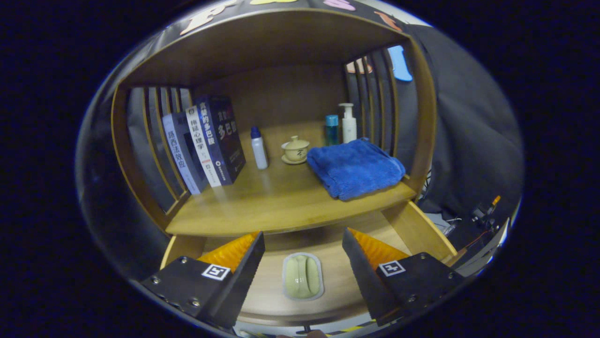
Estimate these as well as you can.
What's the z-distance of the small white bottle seen at (258, 149) from the camera? Say it as you would aloud.
=> thirty-nine centimetres
How much more depth does the lidded teacup seen at (296, 149) have than the pale green oblong dish seen at (303, 276)? Say it as you would aloud.
=> eighteen centimetres
Less than 50 centimetres between the lens and the folded blue towel seen at (355, 168)?
=> yes
From this vantage point, how far off is the pulled-open drawer seen at (338, 263)? Say it as you would aloud.
=> twenty-five centimetres
Can you see whether the white pump bottle seen at (348, 123) or the spot at pixel (380, 142) is farther from the camera?
=> the white pump bottle seen at (348, 123)
please estimate depth for the spot at pixel (227, 121)
Say it as you would aloud.
=> thirty-seven centimetres
